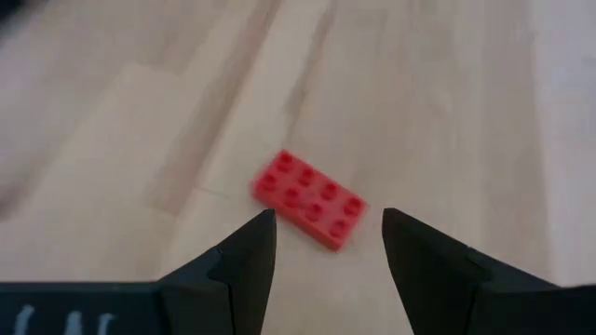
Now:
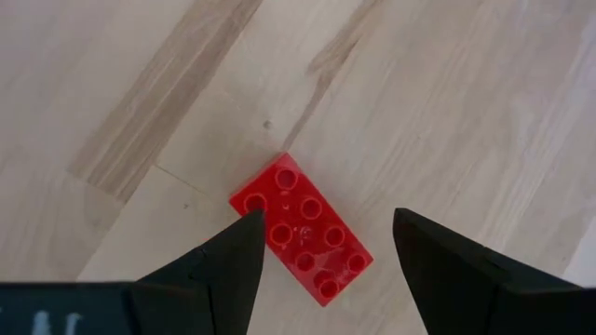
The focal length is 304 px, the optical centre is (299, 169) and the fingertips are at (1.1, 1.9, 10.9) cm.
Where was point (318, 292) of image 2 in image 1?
[329, 235]
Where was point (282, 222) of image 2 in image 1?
[291, 190]
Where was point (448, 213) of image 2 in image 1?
[413, 164]
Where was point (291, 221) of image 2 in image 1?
[297, 188]
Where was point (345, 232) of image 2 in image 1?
[340, 188]
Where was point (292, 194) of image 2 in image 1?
[294, 171]
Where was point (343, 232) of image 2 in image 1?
[338, 189]
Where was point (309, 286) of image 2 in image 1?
[321, 232]
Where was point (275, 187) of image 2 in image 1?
[281, 169]
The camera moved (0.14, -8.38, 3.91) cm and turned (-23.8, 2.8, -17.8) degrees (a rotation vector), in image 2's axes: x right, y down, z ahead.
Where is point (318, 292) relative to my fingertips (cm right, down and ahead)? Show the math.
Same point in image 1: (329, 235)
Lens distortion: small
Without the rotation = (329, 235) rotated by (23.8, -2.8, 17.8) degrees = (312, 113)
Shift in y = 113 - 292 = -179 px
Pixels from centre = 113 - 169 = -56 px
Depth = (focal length * move down - pixels from centre * move ahead) / shift = (304 * (-8.38) - (-56) * 3.91) / (-179) = (-2547.52 - (-218.96)) / (-179) = -2328.56 / (-179) = 13.0 cm
Right of the camera = (x - centre x) * depth / focal length = (318 - 299) * 13.0 / 304 = 0.8 cm
Down from the camera = (y - centre y) * depth / focal length = (292 - 169) * 13.0 / 304 = 5.3 cm
Offset = (right, down, depth) - fingertips = (0.8, 5.3, 13.0) - (1.1, 1.9, 10.9) = (-0.3, 3.4, 2.1) cm
Between the fingers? no
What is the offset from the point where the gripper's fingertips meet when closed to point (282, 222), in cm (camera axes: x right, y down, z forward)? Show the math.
Same point in image 1: (291, 190)
Lens distortion: small
Without the rotation = (291, 190) rotated by (23.8, -2.8, 17.8) degrees = (289, 55)
Shift in y = 55 - 222 = -167 px
Pixels from centre = 55 - 169 = -114 px
Depth = (focal length * move down - pixels from centre * move ahead) / shift = (304 * (-8.38) - (-114) * 3.91) / (-167) = (-2547.52 - (-445.74)) / (-167) = -2101.78 / (-167) = 12.6 cm
Right of the camera = (x - centre x) * depth / focal length = (282 - 299) * 12.6 / 304 = -0.7 cm
Down from the camera = (y - centre y) * depth / focal length = (222 - 169) * 12.6 / 304 = 2.2 cm
Offset = (right, down, depth) - fingertips = (-0.7, 2.2, 12.6) - (1.1, 1.9, 10.9) = (-1.8, 0.3, 1.7) cm
Between the fingers? maybe
